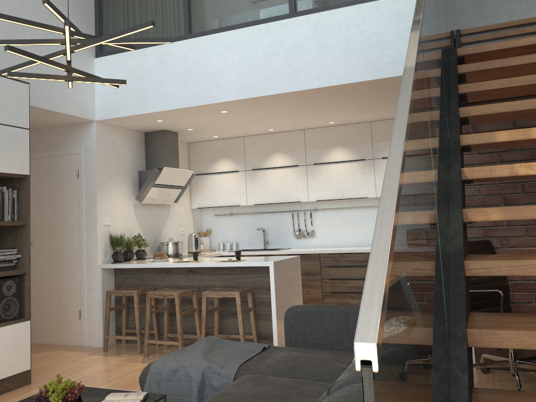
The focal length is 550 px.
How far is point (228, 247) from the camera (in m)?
7.763
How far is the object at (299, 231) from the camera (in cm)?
742.2
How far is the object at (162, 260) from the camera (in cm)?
599.0
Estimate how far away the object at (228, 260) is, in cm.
542.5
